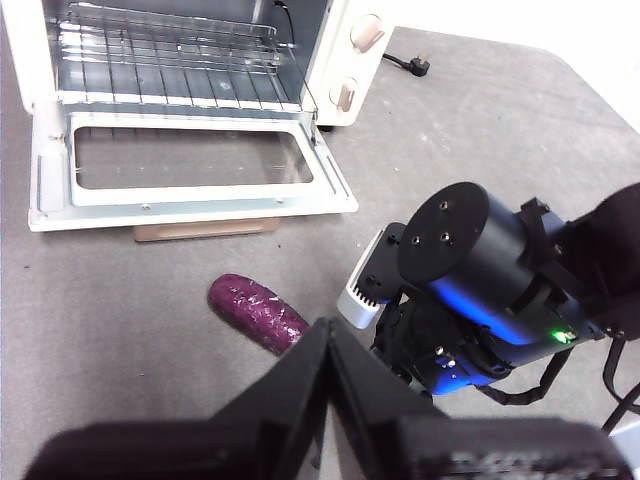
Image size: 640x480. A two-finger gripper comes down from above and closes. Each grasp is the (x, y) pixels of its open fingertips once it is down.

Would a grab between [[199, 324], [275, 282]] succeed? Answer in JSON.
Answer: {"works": true}

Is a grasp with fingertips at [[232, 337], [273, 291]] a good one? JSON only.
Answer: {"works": true}

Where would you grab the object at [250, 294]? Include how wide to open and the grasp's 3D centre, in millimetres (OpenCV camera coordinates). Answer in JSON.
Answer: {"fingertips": [[231, 342], [270, 286]], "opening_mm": 68, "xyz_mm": [-67, 64, 403]}

